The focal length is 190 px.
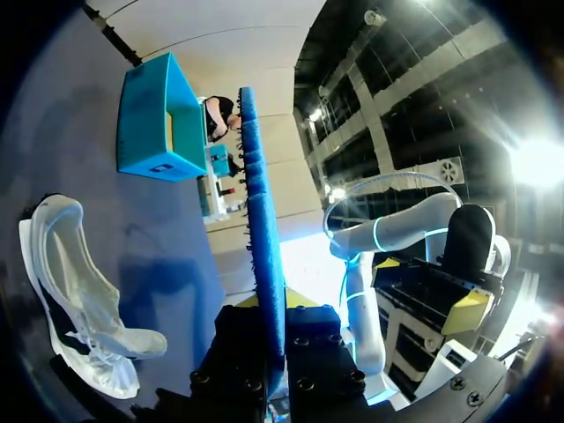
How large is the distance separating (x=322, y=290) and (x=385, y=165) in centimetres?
339.8

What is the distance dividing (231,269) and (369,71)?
4893 millimetres

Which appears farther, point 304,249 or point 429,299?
point 429,299

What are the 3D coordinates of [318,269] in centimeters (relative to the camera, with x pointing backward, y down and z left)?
(-179.6, 53.4, -38.7)

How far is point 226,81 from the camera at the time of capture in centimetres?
182.6

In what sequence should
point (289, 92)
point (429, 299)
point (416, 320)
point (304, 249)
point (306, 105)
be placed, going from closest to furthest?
1. point (304, 249)
2. point (289, 92)
3. point (429, 299)
4. point (416, 320)
5. point (306, 105)

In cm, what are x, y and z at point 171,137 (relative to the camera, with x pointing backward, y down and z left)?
(-61.0, -31.8, 43.7)

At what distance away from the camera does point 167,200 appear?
55.4cm

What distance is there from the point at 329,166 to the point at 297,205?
3.969 m

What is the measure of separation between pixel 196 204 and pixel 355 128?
4.635 meters

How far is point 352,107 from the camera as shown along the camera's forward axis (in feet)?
13.142

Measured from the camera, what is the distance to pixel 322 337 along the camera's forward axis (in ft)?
0.219

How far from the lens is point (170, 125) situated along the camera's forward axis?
0.599m

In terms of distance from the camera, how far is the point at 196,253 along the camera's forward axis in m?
0.747

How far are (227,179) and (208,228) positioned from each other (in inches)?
27.61

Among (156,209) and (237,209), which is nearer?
(156,209)

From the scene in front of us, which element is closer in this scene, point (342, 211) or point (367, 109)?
point (367, 109)

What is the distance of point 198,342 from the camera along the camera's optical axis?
48.5 cm

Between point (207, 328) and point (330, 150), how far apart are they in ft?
19.018

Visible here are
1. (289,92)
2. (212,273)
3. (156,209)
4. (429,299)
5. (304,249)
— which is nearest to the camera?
(156,209)

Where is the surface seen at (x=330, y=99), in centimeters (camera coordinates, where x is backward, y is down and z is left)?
(-469.1, -353.2, -151.0)

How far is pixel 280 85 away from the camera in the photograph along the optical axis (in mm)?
2144

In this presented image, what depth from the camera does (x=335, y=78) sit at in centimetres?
408.5
